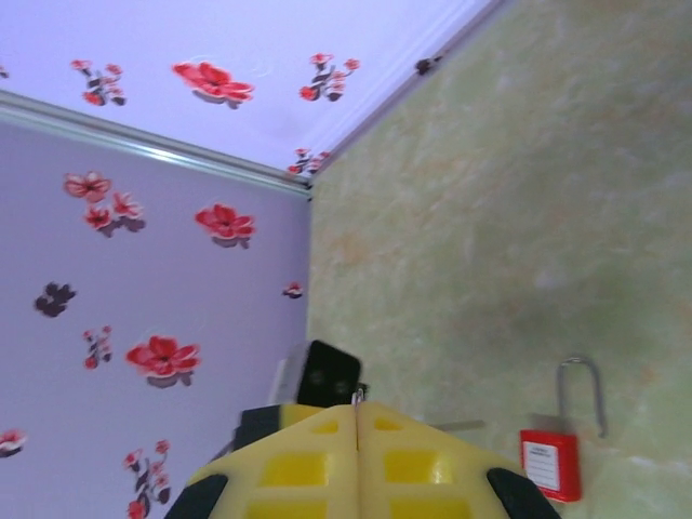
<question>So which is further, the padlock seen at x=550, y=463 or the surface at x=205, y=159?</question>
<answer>The more distant is the surface at x=205, y=159.</answer>
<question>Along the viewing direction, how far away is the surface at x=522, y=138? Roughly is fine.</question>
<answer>The surface at x=522, y=138 sits about 41 centimetres away.</answer>
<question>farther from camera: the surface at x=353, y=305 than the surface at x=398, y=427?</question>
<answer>Yes</answer>
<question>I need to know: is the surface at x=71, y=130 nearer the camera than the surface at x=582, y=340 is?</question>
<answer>No</answer>
